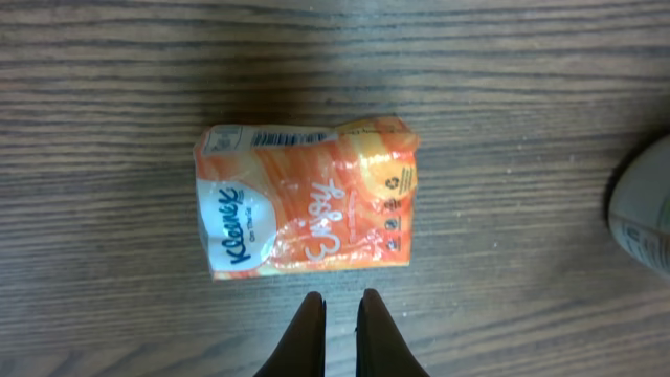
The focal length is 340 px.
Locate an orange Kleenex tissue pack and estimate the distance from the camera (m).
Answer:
(307, 199), 0.109 m

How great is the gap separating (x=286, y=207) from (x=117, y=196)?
78 mm

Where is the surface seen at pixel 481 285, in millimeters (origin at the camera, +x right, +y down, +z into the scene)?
(73, 48, 170)

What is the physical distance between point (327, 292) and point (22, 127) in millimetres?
138

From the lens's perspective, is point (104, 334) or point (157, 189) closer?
point (157, 189)

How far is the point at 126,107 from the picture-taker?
0.124m

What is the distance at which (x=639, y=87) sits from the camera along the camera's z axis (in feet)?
0.449

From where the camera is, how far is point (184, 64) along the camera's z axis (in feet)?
0.393

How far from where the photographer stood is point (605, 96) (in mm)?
137

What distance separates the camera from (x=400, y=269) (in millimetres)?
162

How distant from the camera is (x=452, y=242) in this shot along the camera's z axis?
0.159 meters

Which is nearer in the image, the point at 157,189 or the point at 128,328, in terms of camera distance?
the point at 157,189

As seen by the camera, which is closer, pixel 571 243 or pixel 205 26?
pixel 205 26

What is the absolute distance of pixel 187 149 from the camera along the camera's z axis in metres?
0.131

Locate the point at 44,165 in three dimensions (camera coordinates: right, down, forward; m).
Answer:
(-0.112, -0.009, 0.129)

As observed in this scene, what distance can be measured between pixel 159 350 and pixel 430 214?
149mm

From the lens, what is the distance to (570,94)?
136mm

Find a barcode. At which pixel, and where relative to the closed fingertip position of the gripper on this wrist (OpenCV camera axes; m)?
(288, 136), offset (-0.015, -0.051, 0.017)

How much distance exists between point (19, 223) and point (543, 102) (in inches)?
8.61
